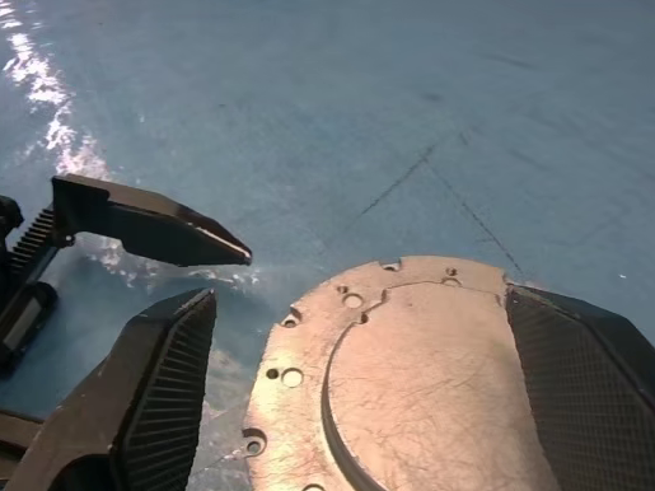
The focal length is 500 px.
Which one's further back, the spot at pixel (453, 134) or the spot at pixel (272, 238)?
The spot at pixel (453, 134)
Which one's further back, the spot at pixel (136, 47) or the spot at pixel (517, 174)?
The spot at pixel (136, 47)
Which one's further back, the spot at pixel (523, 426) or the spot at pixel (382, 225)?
The spot at pixel (382, 225)
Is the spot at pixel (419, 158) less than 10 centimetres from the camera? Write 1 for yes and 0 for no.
0
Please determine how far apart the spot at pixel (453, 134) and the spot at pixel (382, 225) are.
8.0 centimetres
